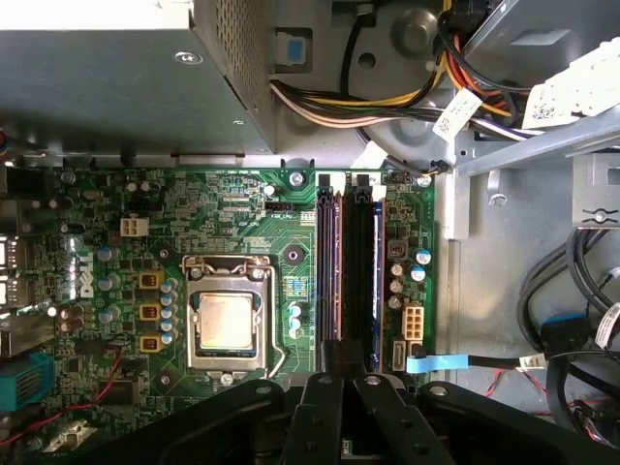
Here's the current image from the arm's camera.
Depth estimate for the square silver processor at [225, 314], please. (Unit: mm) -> 217mm
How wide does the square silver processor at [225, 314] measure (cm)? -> 3.1cm
